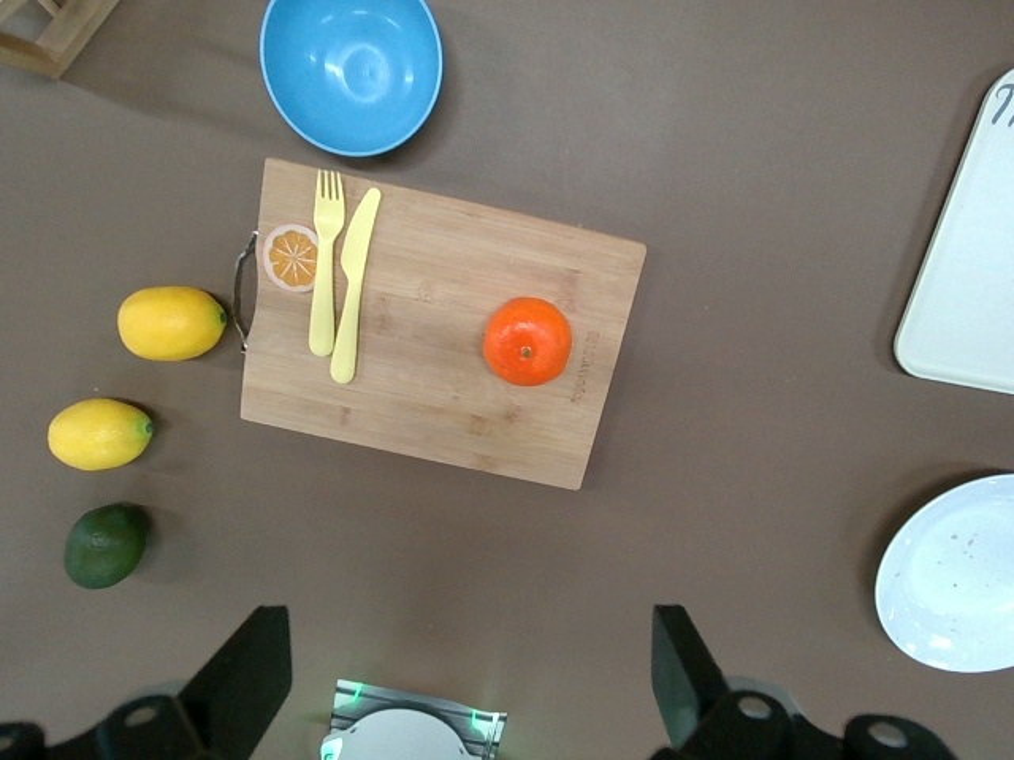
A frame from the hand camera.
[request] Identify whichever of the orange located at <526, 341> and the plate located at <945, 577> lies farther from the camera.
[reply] plate
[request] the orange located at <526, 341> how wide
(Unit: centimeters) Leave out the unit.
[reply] 7.1
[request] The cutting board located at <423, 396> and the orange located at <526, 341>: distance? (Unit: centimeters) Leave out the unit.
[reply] 12.8
